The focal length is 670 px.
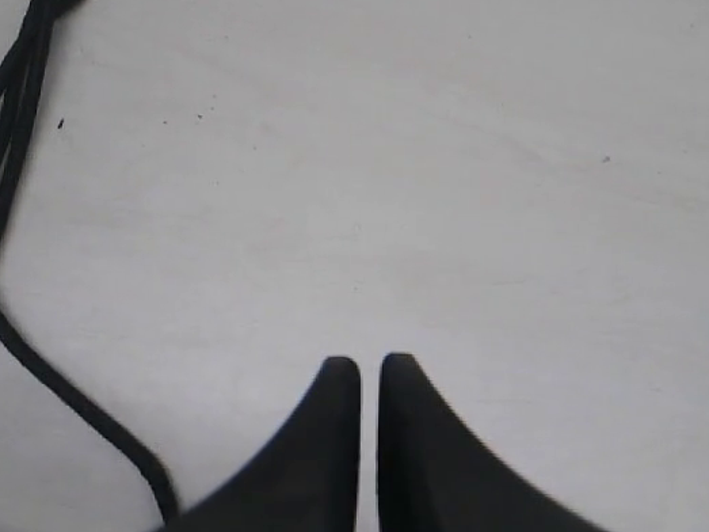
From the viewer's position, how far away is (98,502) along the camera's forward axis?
26.4 centimetres

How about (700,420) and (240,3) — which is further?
(240,3)

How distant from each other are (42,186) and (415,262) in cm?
17.1

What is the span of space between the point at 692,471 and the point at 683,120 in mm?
172

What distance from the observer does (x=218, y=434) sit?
0.907ft

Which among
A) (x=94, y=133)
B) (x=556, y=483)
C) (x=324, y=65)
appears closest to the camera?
(x=556, y=483)

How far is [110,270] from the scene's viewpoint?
0.290m

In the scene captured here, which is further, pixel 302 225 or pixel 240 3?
pixel 240 3

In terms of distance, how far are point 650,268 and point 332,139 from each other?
162mm

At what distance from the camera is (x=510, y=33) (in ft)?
1.146

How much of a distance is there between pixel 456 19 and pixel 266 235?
0.507ft

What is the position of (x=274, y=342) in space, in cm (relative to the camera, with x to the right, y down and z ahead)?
(-3.5, 3.3, 28.9)

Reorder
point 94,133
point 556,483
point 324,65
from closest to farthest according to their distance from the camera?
1. point 556,483
2. point 94,133
3. point 324,65

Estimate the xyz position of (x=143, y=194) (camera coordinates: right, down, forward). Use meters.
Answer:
(-0.096, -0.032, 0.302)

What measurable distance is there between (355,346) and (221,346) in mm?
58

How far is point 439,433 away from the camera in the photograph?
88 millimetres

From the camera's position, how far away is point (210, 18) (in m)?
0.332

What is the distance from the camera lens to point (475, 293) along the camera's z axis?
0.306 metres

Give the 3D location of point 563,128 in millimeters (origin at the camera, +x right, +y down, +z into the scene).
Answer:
(105, -69, 336)

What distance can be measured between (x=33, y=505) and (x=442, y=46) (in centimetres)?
27.8

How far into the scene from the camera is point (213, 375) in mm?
283

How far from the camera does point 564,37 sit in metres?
0.352
